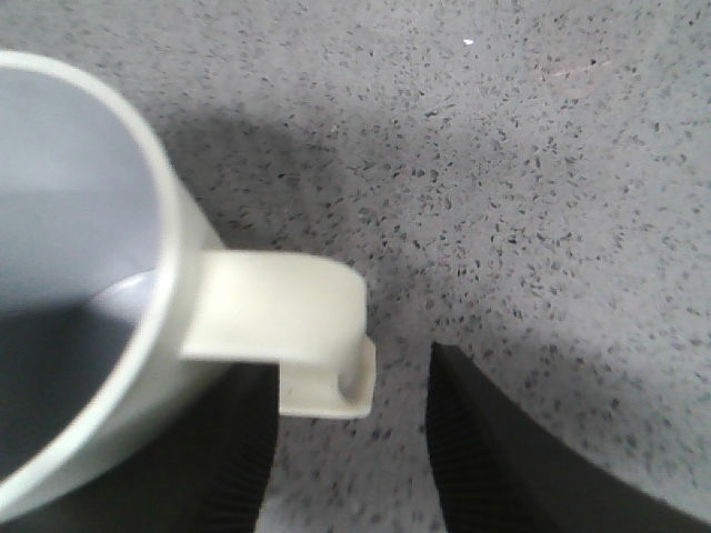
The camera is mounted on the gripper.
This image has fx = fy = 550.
Give me the depth of point column 502, row 124.
20.5 cm
How far from point column 520, row 142 is point column 590, row 144?
2.4 cm
At what distance from the camera does point column 520, row 142 appear?
20.1 cm
Tell me the distance between the camera and point column 218, row 177.
20.6 cm
I'd like to know the distance between point column 218, row 177 and point column 502, row 124.
10.8 cm
What is the depth value of point column 466, row 174?
19.8 cm
What is the depth value of point column 302, row 132?
21.2 cm
If I'm looking through this camera, how far away is point column 149, row 148?
9.1 cm
